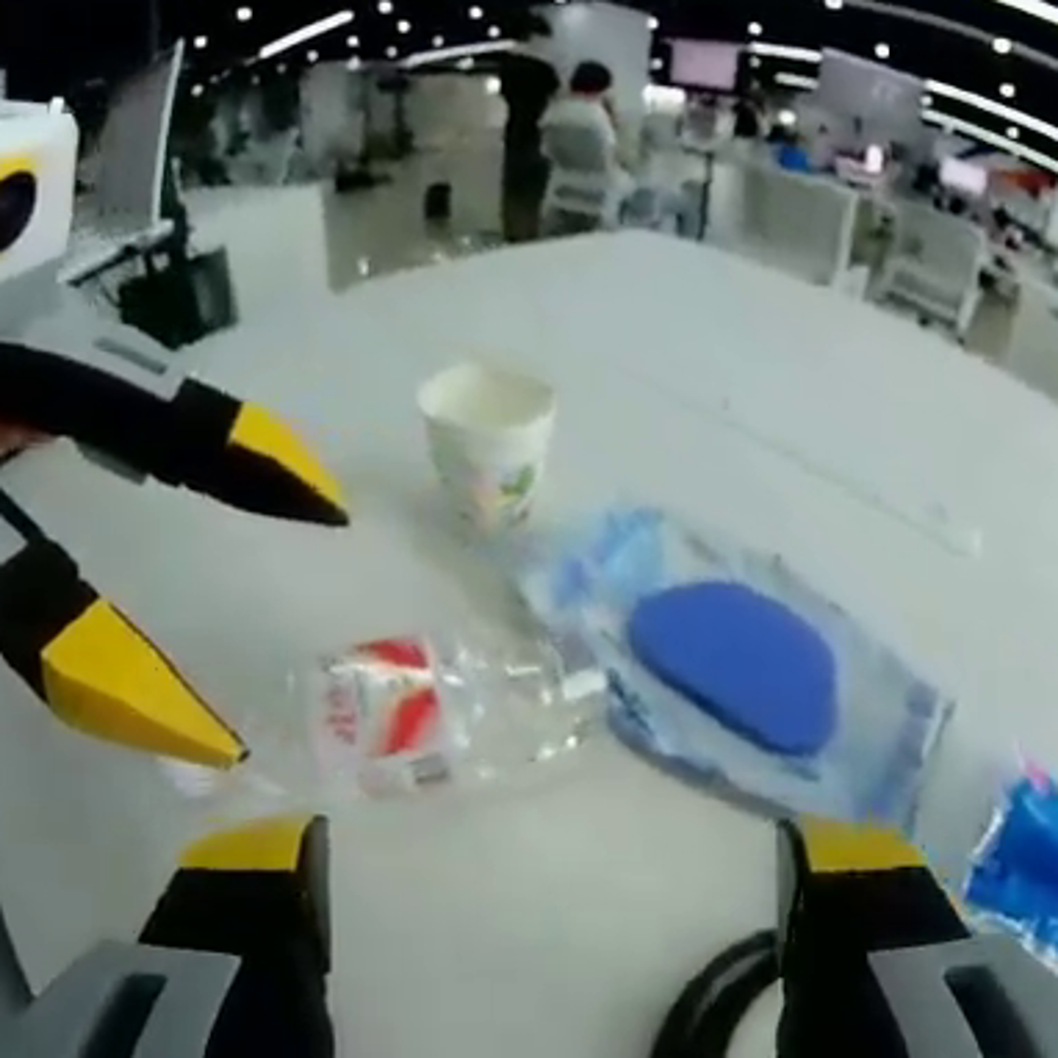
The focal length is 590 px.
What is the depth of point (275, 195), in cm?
156.3
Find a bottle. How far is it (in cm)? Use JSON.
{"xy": [408, 715], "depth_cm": 19.1}
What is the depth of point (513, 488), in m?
0.303
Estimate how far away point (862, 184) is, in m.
2.247
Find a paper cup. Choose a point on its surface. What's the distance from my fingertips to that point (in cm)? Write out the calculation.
Where the fingertips would meet: pixel (596, 807), depth: about 12.8 cm
Paper cup: pixel (474, 474), depth: about 29.2 cm
Forward = object depth - fingertip depth = 29.2 - 12.8 = 16.4 cm
Right of the fingertips: about -4.8 cm
Down from the fingertips: about -10.2 cm
Total distance = sqrt(forward^2 + right^2 + down^2) = sqrt(16.4^2 + (-4.8)^2 + (-10.2)^2) = 19.9 cm
